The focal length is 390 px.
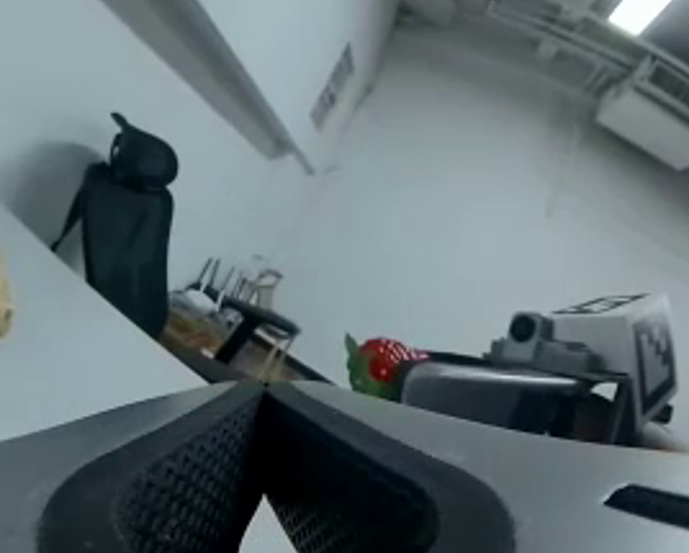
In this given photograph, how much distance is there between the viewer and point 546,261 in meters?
2.843

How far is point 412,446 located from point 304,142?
2354 mm

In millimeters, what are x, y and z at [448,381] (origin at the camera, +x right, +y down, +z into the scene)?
(46, 47, 177)

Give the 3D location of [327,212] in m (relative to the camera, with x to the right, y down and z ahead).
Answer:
(-0.118, -0.483, 2.939)

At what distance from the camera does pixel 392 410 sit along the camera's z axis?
0.105 metres

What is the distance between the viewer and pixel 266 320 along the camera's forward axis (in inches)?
49.40

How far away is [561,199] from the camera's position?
9.229 ft

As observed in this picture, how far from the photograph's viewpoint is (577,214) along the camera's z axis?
281.0cm

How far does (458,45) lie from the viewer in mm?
2797

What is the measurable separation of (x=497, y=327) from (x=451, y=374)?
293.1cm

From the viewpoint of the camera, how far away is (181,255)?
6.204 ft

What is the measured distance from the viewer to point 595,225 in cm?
280.5

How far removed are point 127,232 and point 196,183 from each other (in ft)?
2.587

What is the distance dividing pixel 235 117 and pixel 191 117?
1.095 feet

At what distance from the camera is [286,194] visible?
2.687 m

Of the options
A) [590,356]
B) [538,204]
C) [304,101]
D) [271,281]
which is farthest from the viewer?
[538,204]

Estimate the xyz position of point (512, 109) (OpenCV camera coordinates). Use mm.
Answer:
(1339, -1216, 2798)

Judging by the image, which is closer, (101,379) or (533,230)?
(101,379)

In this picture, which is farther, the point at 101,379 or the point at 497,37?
the point at 497,37

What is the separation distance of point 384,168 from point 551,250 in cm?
137.5

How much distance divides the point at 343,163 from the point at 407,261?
0.877 m

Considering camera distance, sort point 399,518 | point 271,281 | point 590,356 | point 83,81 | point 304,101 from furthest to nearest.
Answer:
point 271,281 > point 304,101 > point 83,81 > point 590,356 > point 399,518

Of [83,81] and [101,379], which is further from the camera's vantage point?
[83,81]
